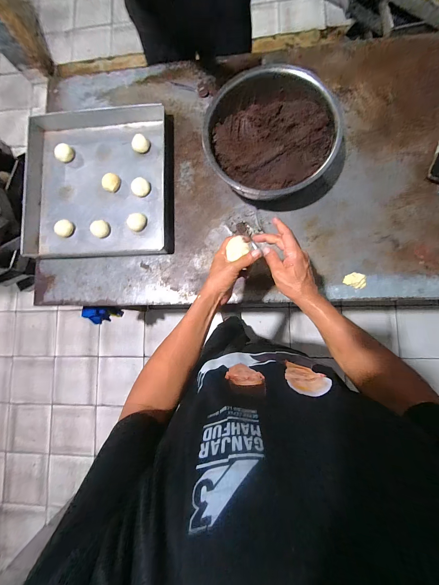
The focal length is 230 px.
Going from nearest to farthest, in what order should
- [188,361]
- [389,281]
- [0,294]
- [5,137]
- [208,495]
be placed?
[208,495], [188,361], [389,281], [0,294], [5,137]

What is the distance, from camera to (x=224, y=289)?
17.91 inches

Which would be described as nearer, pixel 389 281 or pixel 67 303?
pixel 389 281

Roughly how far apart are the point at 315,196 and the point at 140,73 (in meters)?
0.739

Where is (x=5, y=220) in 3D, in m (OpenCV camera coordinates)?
(-0.784, -0.261, 0.878)

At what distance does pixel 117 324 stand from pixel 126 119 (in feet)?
3.468

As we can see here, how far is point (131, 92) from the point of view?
2.683 feet

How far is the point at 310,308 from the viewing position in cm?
40.6

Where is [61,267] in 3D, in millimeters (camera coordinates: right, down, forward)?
(-513, -80, 774)

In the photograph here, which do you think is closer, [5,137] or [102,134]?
[102,134]

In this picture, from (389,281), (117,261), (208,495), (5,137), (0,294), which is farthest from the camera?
(5,137)

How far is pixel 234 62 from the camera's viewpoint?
31.07 inches

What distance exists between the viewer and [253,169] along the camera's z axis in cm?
62.3

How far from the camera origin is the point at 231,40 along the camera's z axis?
0.789 meters

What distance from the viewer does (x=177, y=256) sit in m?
0.721

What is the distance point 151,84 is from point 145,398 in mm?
990

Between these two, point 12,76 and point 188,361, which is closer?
point 188,361

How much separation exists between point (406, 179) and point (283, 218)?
36.5cm

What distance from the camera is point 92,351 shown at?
144.3 cm

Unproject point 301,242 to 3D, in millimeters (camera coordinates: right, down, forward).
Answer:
(239, -142, 675)

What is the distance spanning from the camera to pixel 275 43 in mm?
1658

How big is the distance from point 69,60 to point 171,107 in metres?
1.970

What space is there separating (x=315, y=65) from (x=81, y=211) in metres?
0.885
